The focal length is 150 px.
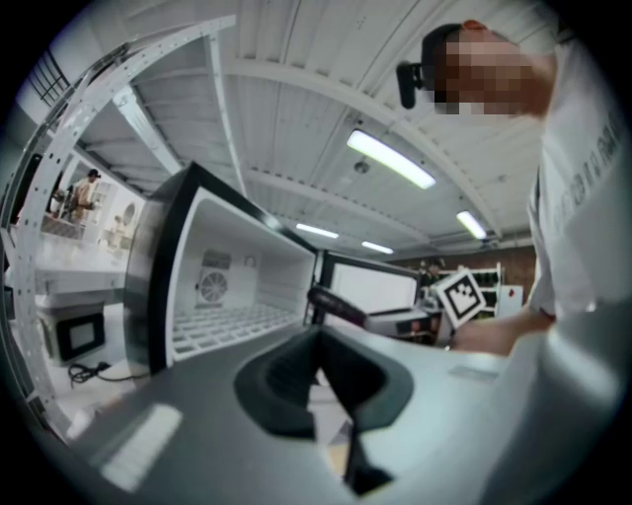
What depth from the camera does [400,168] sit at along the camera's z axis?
1.432 m

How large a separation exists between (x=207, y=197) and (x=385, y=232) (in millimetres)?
4372

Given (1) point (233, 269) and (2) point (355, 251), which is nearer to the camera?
(1) point (233, 269)

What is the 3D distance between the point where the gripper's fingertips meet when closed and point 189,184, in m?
0.191

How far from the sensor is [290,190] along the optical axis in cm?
278.3

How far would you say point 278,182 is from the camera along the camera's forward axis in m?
2.679

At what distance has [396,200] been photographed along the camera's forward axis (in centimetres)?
265.5

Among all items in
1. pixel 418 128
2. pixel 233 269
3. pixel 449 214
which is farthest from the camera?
pixel 449 214

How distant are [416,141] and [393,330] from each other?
74.08 inches

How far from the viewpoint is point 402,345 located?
66mm

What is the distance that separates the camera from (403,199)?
8.407 feet

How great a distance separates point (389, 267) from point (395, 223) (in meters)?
3.417

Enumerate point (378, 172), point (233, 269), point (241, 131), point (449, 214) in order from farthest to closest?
1. point (449, 214)
2. point (378, 172)
3. point (241, 131)
4. point (233, 269)

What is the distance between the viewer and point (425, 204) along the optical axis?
2.488 meters

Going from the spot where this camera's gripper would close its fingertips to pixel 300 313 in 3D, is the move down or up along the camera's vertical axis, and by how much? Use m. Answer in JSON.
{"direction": "down", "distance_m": 0.139}

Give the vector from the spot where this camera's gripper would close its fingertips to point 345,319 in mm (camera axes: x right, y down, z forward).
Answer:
(43, 68, 139)

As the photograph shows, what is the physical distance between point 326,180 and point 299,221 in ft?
6.277

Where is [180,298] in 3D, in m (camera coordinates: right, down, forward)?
(-0.318, 0.110, 0.267)

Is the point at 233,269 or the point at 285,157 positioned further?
the point at 285,157

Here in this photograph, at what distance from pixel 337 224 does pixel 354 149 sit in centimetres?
254.9

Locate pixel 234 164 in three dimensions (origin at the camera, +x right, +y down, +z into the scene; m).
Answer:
(-0.604, -0.648, 0.926)

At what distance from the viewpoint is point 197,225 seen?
0.895ft

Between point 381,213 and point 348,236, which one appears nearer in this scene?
point 381,213

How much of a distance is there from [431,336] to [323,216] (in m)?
3.872

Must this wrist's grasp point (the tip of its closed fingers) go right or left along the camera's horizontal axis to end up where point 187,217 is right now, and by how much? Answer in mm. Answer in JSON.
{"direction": "left", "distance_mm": 146}

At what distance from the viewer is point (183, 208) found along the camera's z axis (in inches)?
4.80

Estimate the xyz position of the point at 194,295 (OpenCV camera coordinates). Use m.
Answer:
(-0.303, 0.109, 0.300)
